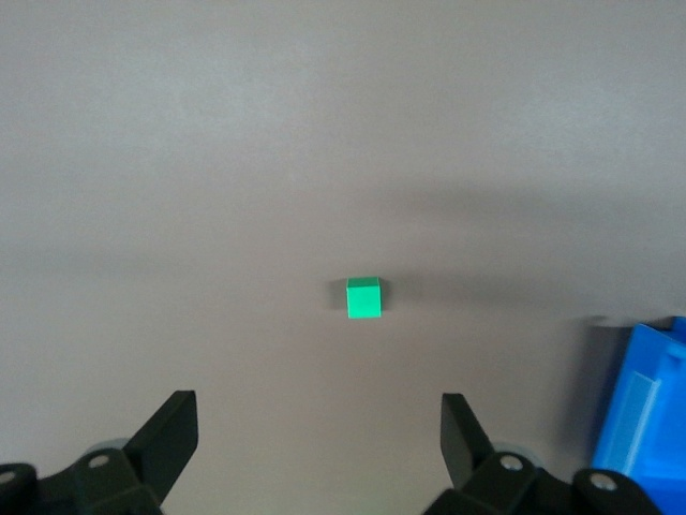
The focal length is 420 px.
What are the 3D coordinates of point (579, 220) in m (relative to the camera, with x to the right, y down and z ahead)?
(0.232, -0.041, 0.411)

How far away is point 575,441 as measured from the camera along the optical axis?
0.47 m

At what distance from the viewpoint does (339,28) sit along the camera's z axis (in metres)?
0.37

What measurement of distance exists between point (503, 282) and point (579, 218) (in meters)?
0.10

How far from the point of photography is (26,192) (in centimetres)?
42.0

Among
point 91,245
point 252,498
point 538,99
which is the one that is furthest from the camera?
point 252,498

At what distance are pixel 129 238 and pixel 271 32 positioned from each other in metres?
0.25

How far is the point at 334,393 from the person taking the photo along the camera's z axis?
0.47 metres

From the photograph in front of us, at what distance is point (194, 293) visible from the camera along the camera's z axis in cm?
44.2

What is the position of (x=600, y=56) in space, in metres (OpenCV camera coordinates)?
(0.232, -0.187, 0.375)

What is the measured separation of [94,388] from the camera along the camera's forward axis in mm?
477

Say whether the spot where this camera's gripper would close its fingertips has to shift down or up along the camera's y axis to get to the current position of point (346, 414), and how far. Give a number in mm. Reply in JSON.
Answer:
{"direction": "down", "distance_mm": 112}

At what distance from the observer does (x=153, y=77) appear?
1.275 ft

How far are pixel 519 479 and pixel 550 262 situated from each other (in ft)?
1.21

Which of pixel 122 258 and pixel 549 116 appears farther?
pixel 122 258

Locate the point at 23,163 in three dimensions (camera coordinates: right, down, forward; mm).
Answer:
(-324, -99, 413)

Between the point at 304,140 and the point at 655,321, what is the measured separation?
0.41 meters

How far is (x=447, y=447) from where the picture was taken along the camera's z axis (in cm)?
14.3

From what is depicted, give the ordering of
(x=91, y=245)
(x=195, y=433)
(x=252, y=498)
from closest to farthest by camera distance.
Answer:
(x=195, y=433) → (x=91, y=245) → (x=252, y=498)

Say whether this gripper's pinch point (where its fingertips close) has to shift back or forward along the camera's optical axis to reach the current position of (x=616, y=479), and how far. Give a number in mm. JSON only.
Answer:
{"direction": "back", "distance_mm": 69}

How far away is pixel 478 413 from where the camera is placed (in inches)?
18.43

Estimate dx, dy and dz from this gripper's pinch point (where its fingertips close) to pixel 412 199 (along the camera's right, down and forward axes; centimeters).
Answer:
(7.5, -12.4, 24.6)

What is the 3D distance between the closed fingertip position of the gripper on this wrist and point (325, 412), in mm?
329

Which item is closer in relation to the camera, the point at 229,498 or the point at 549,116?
the point at 549,116

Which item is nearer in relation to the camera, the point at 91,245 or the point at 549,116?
the point at 549,116

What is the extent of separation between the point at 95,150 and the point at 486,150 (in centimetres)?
38.2

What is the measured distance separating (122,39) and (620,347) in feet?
1.92
